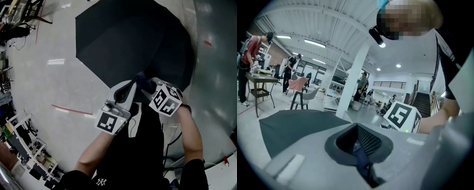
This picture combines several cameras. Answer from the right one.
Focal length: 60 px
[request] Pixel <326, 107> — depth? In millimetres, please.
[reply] approx. 1607 mm
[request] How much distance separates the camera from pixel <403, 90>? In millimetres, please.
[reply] approx. 4937 mm
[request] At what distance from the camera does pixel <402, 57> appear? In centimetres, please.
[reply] approx. 360.3 cm
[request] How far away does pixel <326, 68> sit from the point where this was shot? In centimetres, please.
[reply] approx. 488.7 cm
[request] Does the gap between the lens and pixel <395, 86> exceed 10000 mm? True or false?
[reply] false
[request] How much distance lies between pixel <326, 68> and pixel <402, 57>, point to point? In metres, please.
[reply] approx. 7.380 m
